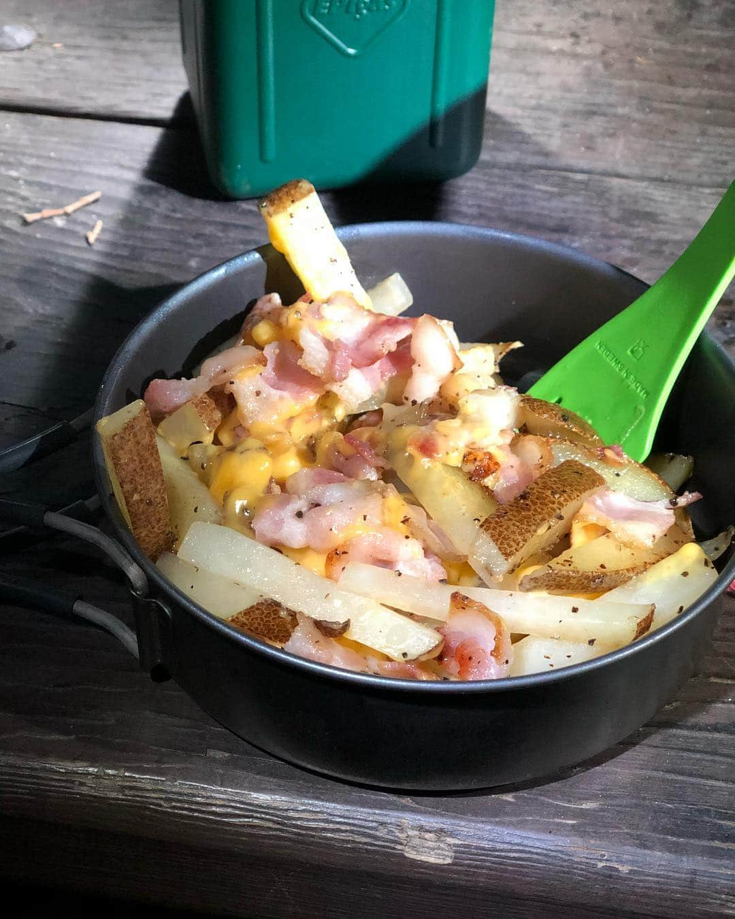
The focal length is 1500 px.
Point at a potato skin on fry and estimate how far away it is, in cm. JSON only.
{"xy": [137, 477], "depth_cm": 41.3}
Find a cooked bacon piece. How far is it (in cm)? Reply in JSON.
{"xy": [632, 514], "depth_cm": 45.2}
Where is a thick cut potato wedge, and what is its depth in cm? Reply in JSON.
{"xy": [507, 606], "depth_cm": 41.5}
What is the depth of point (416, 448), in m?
0.45
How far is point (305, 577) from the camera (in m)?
0.41
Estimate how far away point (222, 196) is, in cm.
67.3
